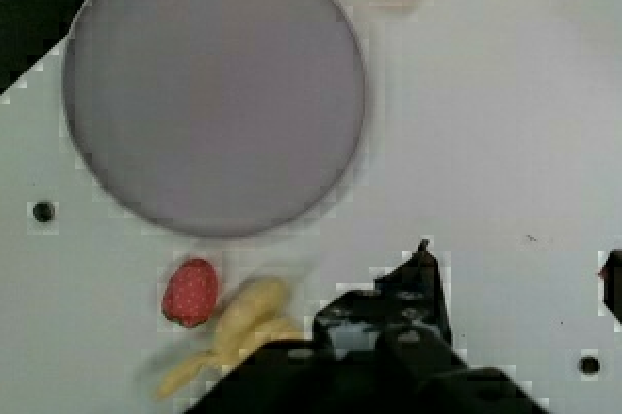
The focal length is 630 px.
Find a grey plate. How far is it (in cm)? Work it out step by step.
Pixel: (215, 82)
Endpoints: (64, 86), (364, 86)
Size in pixels = 364 - 64 = 300 px
Actual size ≈ 23.6 cm
Depth = focal length · actual size / size in pixels = 630 · 23.6 / 300 = 49.6 cm
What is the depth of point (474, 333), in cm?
53.9
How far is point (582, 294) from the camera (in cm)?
53.8
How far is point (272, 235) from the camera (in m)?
0.544
